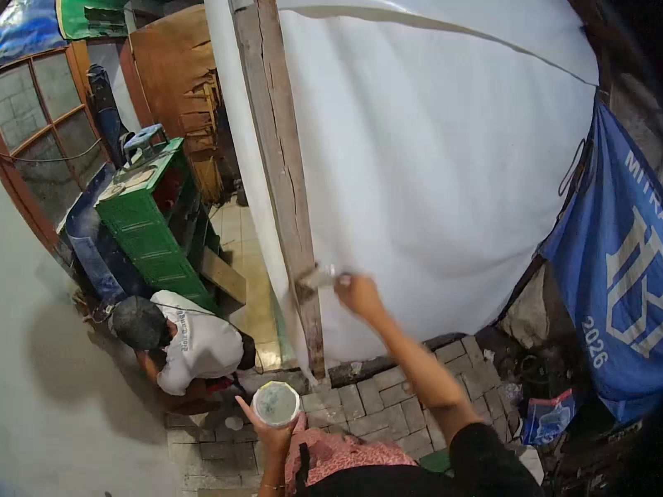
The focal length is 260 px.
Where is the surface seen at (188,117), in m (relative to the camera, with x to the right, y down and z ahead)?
(-1.284, -1.243, 1.856)

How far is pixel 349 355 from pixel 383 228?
1042mm

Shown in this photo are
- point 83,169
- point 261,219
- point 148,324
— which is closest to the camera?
point 261,219

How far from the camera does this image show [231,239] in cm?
216.5

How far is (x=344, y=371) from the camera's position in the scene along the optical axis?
140.9 cm

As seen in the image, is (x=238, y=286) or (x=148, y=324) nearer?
(x=148, y=324)

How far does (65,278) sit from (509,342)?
270.1cm

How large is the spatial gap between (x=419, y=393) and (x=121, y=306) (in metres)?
0.839

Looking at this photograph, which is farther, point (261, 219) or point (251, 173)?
point (261, 219)

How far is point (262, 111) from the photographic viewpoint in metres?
0.336

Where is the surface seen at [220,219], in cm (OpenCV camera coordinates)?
(-110.9, -30.2, 237.7)

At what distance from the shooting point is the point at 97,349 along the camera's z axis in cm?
66.7

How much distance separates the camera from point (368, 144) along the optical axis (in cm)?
50.9

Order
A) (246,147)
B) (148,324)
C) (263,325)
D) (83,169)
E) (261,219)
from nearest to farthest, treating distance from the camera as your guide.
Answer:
(246,147), (261,219), (148,324), (83,169), (263,325)

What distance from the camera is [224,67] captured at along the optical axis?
271 millimetres

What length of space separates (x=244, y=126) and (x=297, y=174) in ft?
0.413

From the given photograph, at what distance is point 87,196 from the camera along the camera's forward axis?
0.822m

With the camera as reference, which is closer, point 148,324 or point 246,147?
point 246,147

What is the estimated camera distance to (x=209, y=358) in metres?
0.866

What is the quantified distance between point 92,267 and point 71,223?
0.821 feet

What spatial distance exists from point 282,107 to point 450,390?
51.5cm

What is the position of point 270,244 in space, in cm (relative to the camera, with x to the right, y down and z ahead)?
(-12.5, -0.8, 51.6)

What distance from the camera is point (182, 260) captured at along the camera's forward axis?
1.225 m
